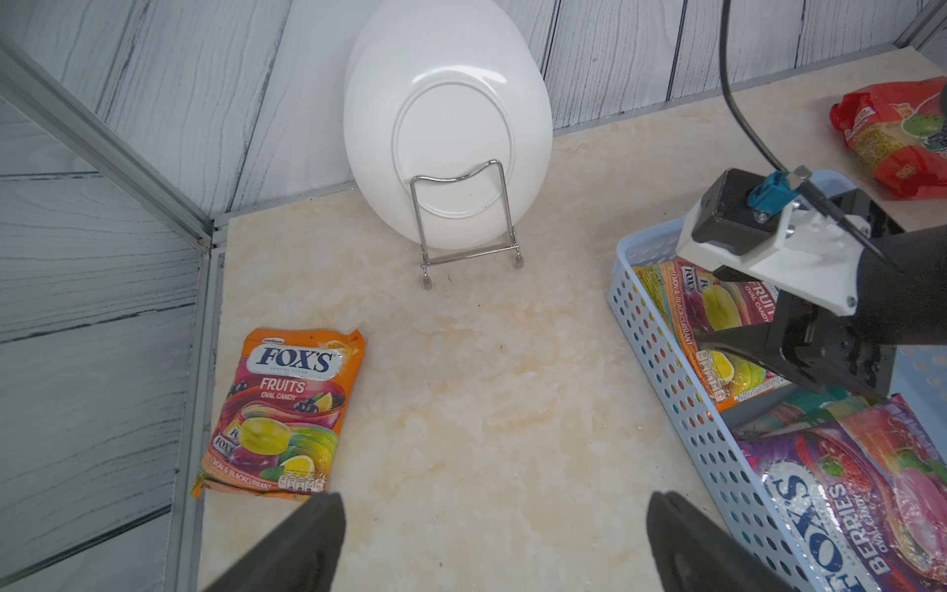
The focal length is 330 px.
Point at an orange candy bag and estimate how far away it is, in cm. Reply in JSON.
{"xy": [274, 440], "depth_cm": 30.8}
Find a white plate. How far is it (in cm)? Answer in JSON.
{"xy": [445, 89], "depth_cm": 27.5}
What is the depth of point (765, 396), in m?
0.32
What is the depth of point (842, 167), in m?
0.44
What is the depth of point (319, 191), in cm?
47.5
